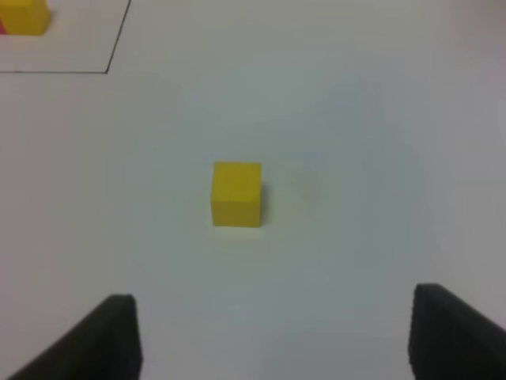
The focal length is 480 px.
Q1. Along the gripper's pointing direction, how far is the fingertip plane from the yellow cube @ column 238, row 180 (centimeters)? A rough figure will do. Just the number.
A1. 26

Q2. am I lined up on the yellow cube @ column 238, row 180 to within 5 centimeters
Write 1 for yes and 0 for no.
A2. 0

